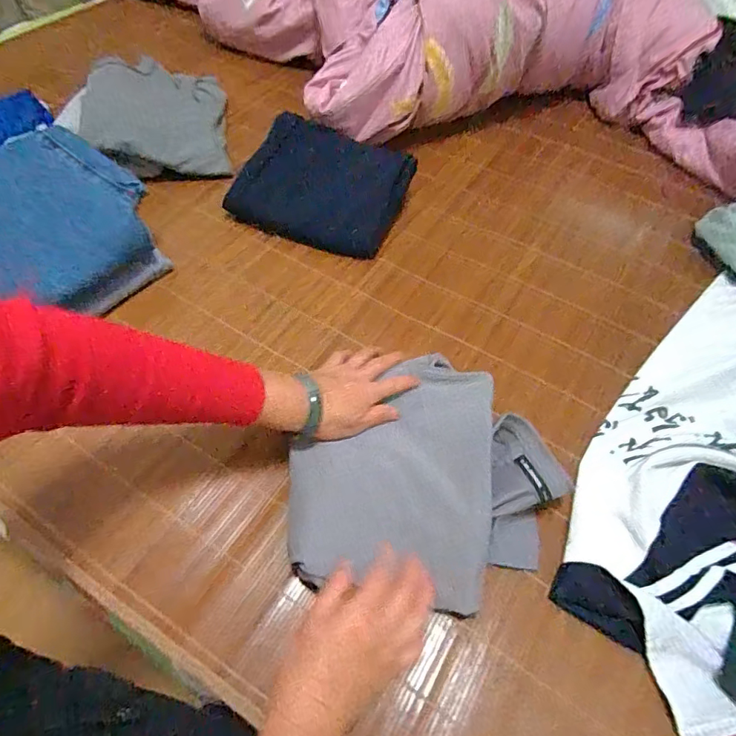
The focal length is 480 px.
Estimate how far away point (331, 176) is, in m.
0.69
